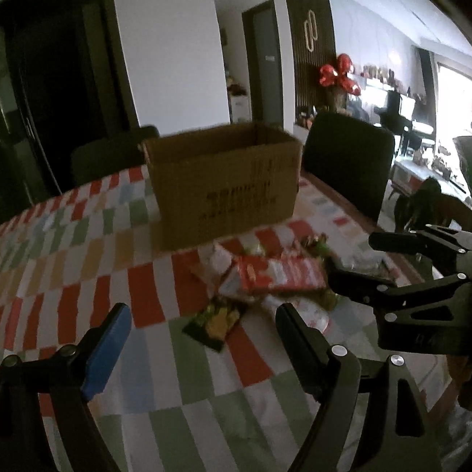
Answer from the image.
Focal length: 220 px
Could you tell me the width of the dark bar wrapper at (210, 325)? Measure in centimetres. Digits only.
4.3
